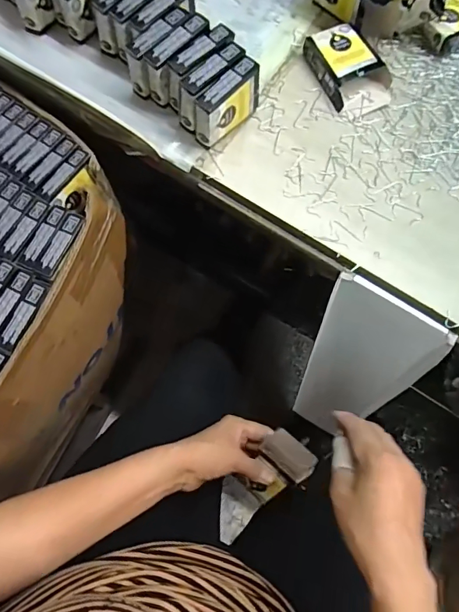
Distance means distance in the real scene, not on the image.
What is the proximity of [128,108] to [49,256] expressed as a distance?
0.562 feet

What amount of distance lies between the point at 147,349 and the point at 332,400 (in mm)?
735

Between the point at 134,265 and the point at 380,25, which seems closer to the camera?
the point at 380,25

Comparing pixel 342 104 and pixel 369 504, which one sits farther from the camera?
pixel 342 104

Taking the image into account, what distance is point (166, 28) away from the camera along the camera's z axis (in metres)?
0.42

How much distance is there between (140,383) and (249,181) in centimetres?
79.2

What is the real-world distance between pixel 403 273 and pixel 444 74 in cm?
24.2

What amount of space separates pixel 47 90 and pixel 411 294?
433 millimetres

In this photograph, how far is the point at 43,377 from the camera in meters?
0.50

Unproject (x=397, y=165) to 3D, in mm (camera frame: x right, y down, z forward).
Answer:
(168, -141, 445)

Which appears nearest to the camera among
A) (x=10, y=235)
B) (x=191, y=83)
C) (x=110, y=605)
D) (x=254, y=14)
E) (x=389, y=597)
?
(x=110, y=605)

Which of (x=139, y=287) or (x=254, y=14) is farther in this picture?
(x=139, y=287)

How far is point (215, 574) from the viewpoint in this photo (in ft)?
1.34

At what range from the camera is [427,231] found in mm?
421

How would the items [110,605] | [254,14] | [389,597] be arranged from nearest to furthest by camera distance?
1. [110,605]
2. [389,597]
3. [254,14]

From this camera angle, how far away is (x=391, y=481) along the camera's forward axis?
33.8cm

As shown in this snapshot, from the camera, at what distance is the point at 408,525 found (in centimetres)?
33.4

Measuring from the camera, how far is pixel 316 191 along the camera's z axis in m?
0.43

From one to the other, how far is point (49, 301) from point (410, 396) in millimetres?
965

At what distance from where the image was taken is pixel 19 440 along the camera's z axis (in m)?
0.55

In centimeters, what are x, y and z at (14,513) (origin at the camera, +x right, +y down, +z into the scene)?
(-17.6, 17.0, 36.4)

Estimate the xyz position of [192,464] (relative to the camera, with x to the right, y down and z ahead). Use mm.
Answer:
(-38, 164, 458)

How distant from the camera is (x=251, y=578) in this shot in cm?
42.1
